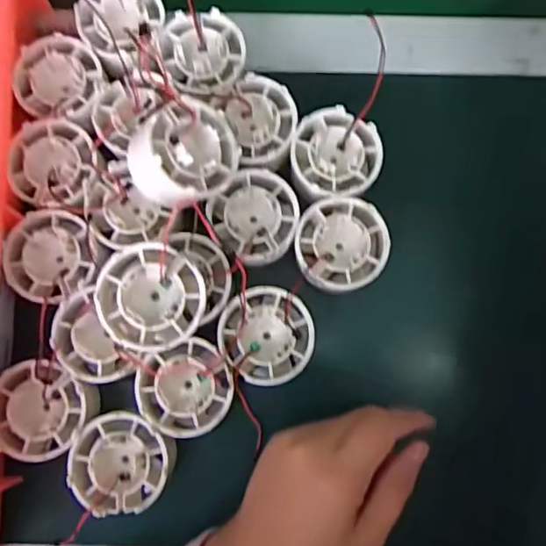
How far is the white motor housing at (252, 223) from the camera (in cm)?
31.2
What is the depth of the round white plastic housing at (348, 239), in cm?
31.4
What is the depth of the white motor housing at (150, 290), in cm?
26.7
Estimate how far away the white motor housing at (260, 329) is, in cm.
30.1
